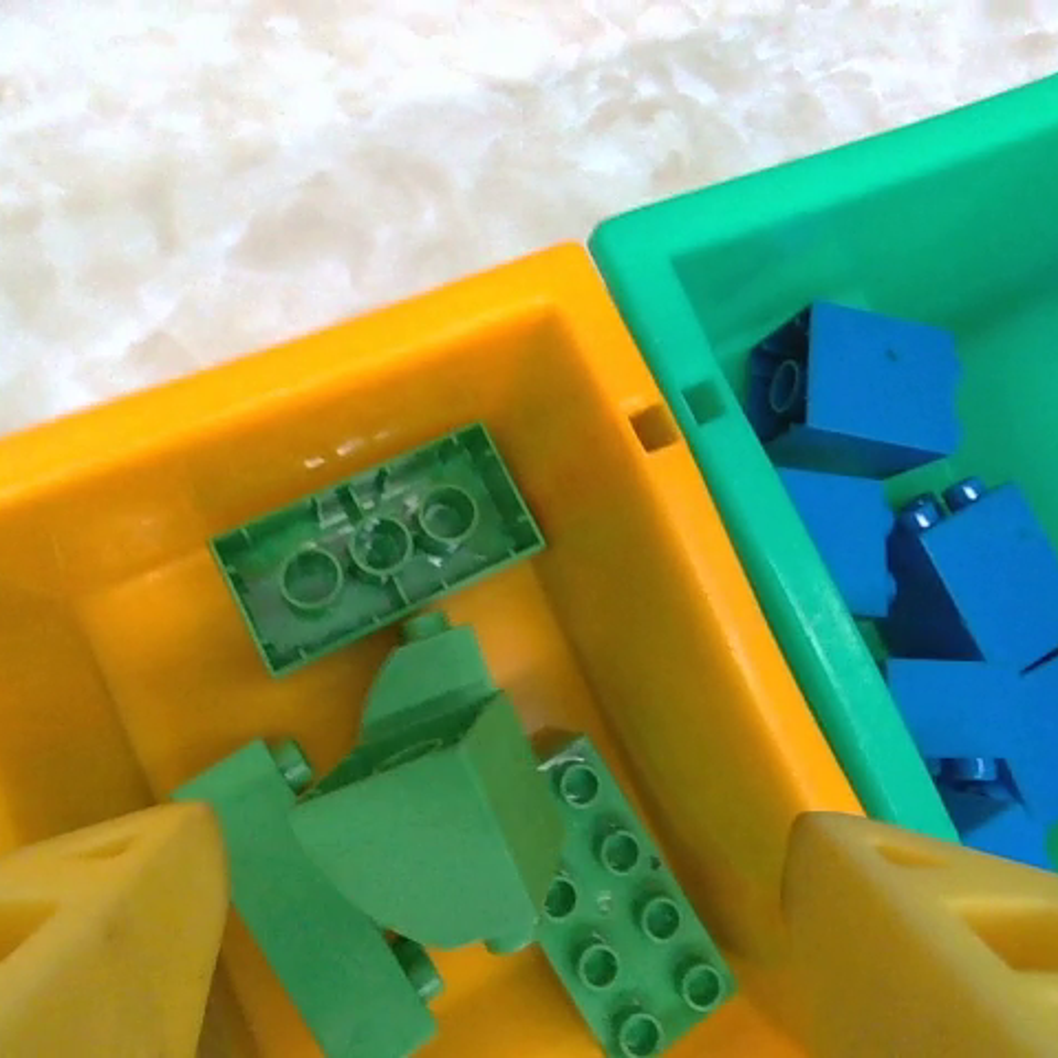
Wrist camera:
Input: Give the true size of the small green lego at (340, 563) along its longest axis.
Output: 2.5 inches
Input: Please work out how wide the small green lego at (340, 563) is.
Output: 1.2 inches
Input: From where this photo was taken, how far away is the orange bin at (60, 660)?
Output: 6.3 inches
